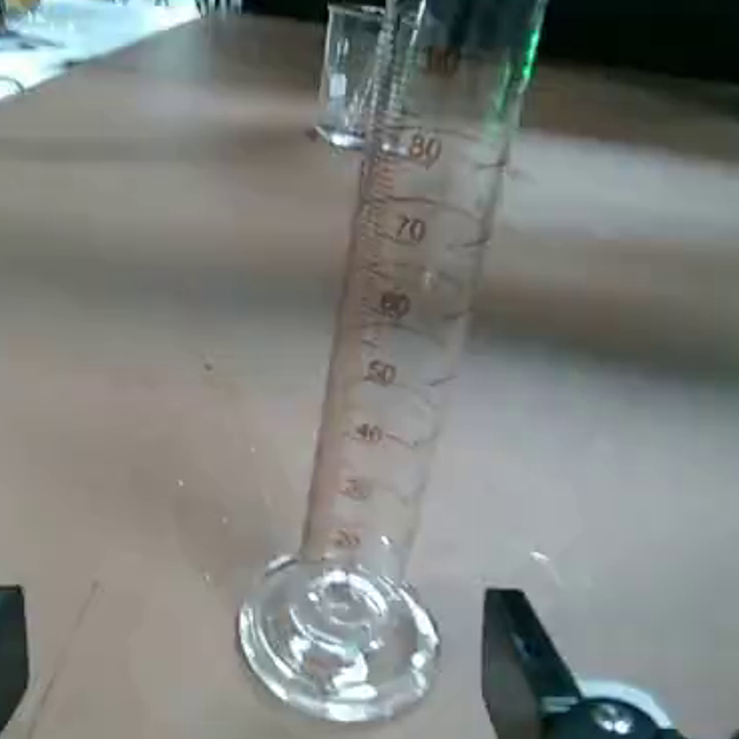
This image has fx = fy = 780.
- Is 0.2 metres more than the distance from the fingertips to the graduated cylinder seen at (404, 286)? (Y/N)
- Y
